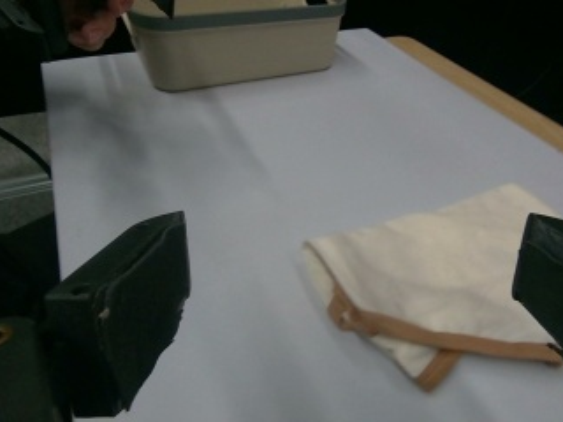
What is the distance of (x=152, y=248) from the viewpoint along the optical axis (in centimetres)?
7.1

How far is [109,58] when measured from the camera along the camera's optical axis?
1.742ft

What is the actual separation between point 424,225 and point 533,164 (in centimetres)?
18.7

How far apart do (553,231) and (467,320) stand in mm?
192

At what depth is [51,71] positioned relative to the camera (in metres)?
0.498

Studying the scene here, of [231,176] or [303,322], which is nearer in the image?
[303,322]

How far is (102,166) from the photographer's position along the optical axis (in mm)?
368

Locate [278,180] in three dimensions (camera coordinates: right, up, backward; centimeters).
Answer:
(-0.2, 2.9, -36.0)

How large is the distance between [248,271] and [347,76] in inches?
14.05

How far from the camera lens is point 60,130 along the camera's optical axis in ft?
1.330

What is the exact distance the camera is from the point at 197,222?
0.319 meters

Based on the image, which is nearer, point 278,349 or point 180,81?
point 278,349

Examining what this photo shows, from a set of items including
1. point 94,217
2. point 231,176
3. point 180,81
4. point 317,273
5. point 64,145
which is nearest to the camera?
point 317,273

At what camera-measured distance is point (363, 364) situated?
9.23 inches

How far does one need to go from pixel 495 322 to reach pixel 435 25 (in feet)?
4.861

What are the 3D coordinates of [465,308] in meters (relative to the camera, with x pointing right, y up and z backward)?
(0.124, -0.066, -0.248)

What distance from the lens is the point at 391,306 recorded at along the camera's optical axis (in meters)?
0.244

